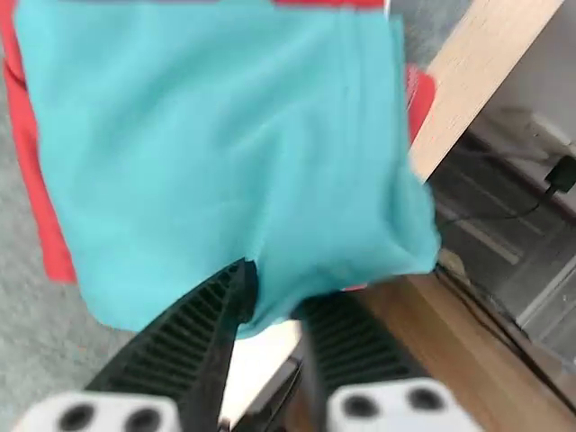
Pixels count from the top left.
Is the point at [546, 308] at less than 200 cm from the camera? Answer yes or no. Yes
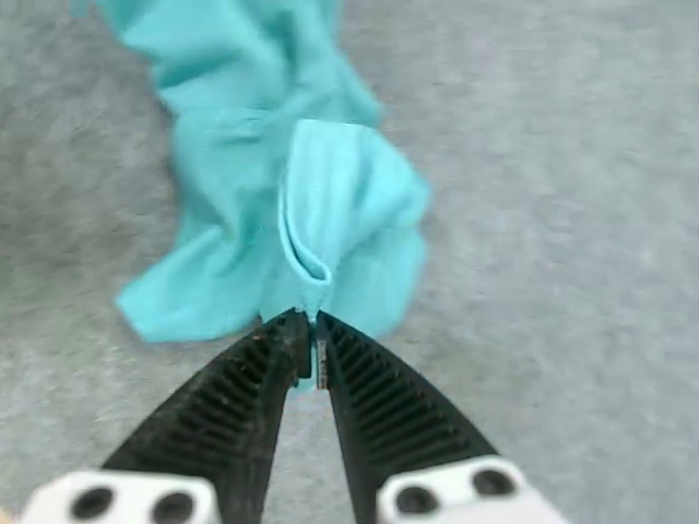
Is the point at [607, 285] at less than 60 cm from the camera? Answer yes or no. Yes
